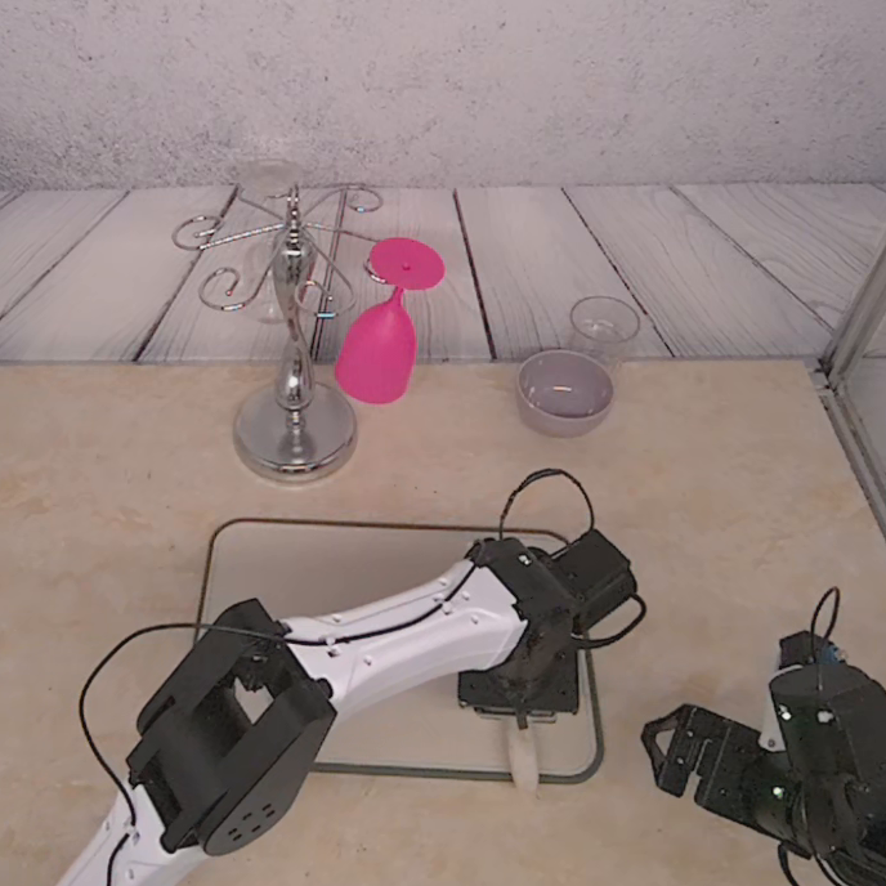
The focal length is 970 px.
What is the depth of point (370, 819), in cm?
87.4
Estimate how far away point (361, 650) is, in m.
0.59
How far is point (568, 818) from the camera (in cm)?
87.3
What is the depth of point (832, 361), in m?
1.25
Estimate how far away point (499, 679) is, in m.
0.79
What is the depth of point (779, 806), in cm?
64.9
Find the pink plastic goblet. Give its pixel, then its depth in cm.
(376, 362), 103.5 cm
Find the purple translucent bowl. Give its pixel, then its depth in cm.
(563, 392), 116.7 cm
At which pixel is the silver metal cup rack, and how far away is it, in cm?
(299, 428), 115.2 cm
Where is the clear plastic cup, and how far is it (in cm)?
(607, 325), 121.7 cm
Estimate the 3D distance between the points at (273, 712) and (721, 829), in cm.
53.7
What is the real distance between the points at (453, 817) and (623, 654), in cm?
23.8
